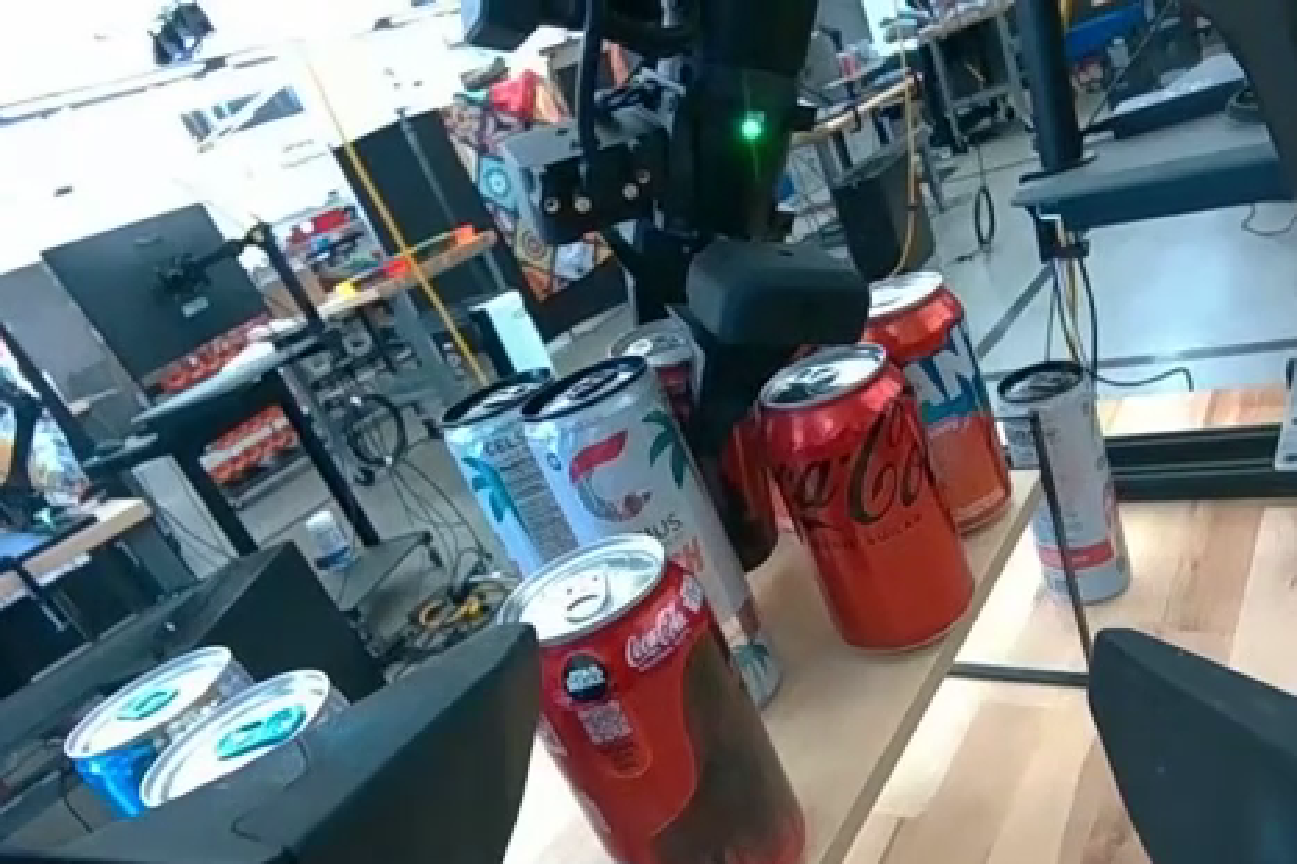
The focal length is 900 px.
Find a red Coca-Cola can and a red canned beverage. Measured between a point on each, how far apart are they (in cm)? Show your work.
Red Coca-Cola can: pixel (834, 404), depth ≈ 34.7 cm
Red canned beverage: pixel (656, 740), depth ≈ 25.8 cm
Difference in the image plane ≈ 12.3 cm
Depth difference = 34.7 − 25.8 = 8.9 cm
Total distance = √(difference in the image plane² + depth difference²) = √(12.3² + 8.9²) = 15.2 cm
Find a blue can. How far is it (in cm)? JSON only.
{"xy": [168, 698], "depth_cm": 28.1}
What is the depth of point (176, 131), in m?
4.64
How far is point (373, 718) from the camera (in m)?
0.08
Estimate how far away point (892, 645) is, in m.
0.39
